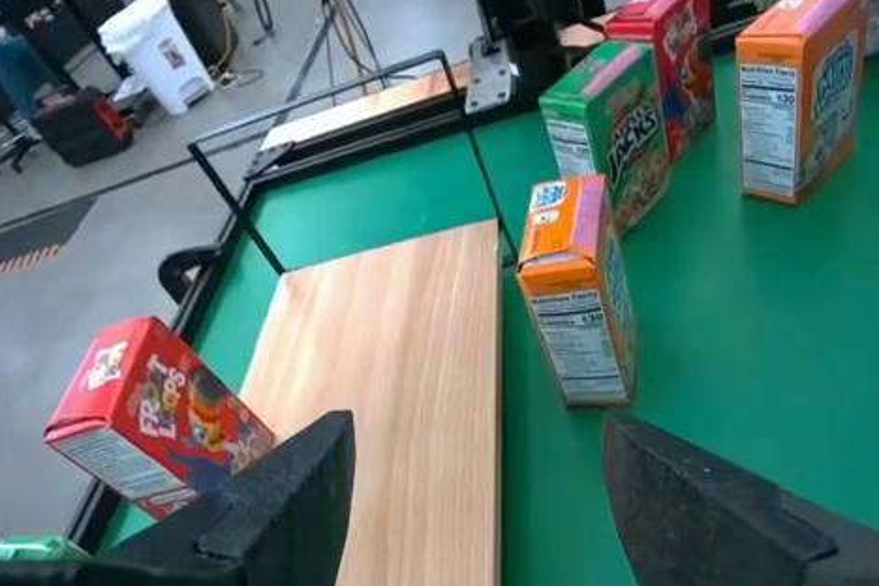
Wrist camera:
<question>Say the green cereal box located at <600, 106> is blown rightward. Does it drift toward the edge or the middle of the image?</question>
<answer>the edge</answer>
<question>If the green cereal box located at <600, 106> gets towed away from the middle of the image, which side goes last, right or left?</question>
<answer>left</answer>
